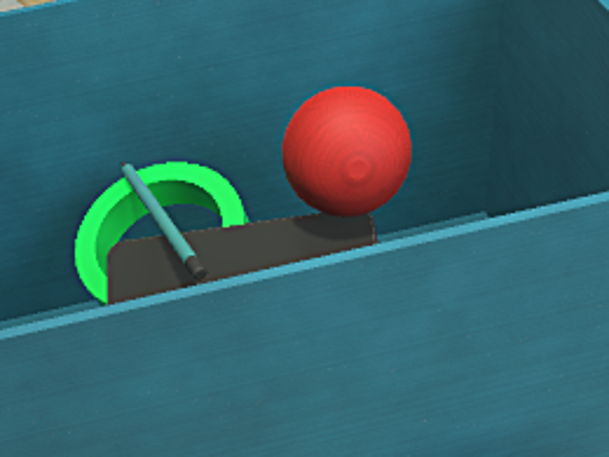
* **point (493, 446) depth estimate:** 52.8 cm
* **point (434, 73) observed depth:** 70.2 cm
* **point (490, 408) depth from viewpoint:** 50.9 cm
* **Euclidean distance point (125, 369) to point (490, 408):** 17.9 cm
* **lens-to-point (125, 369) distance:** 43.1 cm
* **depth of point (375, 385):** 47.8 cm
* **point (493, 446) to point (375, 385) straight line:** 8.7 cm
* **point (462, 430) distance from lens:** 51.4 cm
